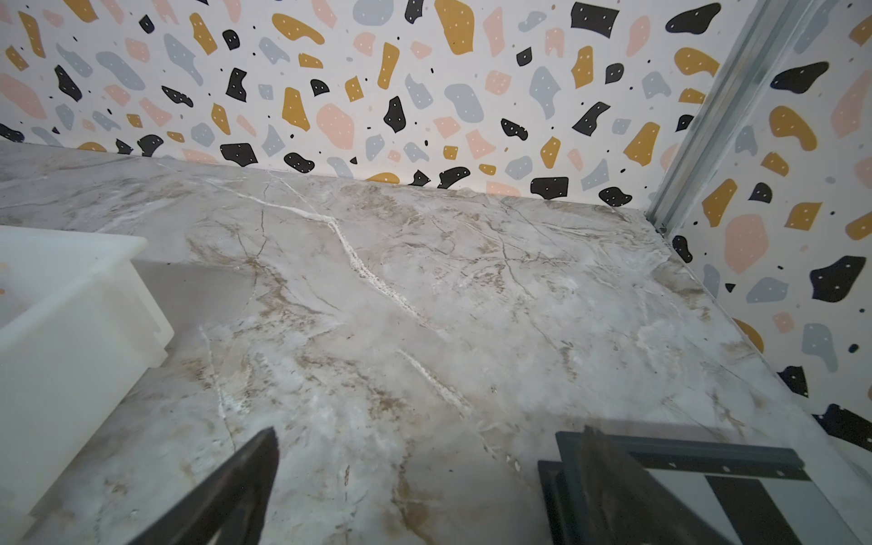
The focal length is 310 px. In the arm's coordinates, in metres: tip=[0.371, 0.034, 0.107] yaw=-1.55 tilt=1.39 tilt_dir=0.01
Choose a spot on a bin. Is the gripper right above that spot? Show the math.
Bin: pixel (71, 329)
Spot straight below the gripper: (414, 542)
Gap right in the picture ≈ -0.183 m
Gap up in the picture ≈ 0.066 m
Picture right, in the arm's axes = (cos(yaw), sin(yaw)) = (cos(-1.55), sin(-1.55)) = (0.021, -1.000)
Picture up, in the arm's axes = (-sin(yaw), cos(yaw)) = (1.000, 0.021)
Move = gap right × picture right + gap up × picture up = -0.183 × (0.021, -1.000) + 0.066 × (1.000, 0.021) = (0.062, 0.184) m
Target = tip + move = (0.371, 0.034) + (0.062, 0.184) = (0.433, 0.218) m
Length of the move = √(0.062² + 0.184²) = 0.194 m
Lined up (within 0.02 m)? 0.194 ≥ 0.02, so no
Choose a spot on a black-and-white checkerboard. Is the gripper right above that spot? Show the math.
Black-and-white checkerboard: pixel (683, 472)
Spot straight below the gripper: (414, 542)
Gap right in the picture ≈ 0.128 m
Gap up in the picture ≈ 0.017 m
Picture right, in the arm's axes = (cos(yaw), sin(yaw)) = (cos(-1.55), sin(-1.55)) = (0.021, -1.000)
Picture up, in the arm's axes = (-sin(yaw), cos(yaw)) = (1.000, 0.021)
Move = gap right × picture right + gap up × picture up = 0.128 × (0.021, -1.000) + 0.017 × (1.000, 0.021) = (0.020, -0.128) m
Target = tip + move = (0.371, 0.034) + (0.020, -0.128) = (0.391, -0.094) m
Length of the move = √(0.020² + (-0.128)²) = 0.130 m
Lined up (within 0.02 m)? 0.130 ≥ 0.02, so no
